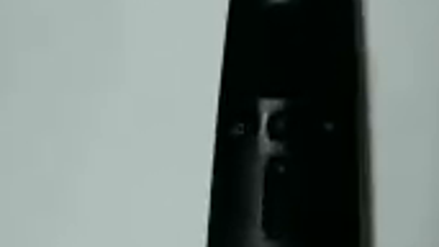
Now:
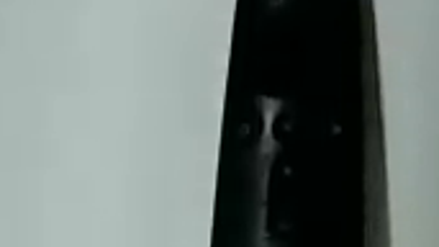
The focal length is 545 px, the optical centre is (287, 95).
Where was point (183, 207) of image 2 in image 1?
out of view
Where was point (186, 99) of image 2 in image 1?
out of view
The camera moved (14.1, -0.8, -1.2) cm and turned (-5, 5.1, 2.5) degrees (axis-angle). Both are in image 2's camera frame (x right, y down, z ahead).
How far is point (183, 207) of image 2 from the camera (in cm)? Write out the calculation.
Same point in image 1: out of view, so can't triangulate
Depth by eye ≈ 15.3 cm
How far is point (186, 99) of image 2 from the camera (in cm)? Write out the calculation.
Same point in image 1: out of view, so can't triangulate
Depth by eye ≈ 16.5 cm
